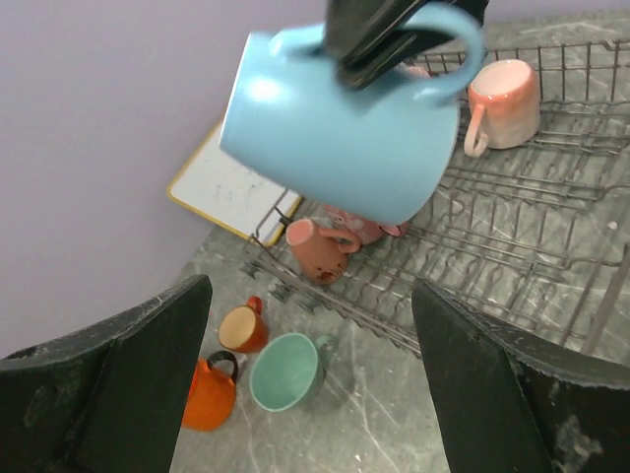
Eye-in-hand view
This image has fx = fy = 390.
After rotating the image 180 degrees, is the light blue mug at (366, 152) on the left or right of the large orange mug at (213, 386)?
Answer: left
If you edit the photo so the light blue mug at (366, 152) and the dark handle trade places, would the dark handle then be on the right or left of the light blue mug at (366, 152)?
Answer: right
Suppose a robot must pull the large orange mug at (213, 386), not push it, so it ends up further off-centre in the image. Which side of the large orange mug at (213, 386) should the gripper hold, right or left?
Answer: left
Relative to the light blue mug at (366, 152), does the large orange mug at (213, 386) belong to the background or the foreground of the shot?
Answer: the background
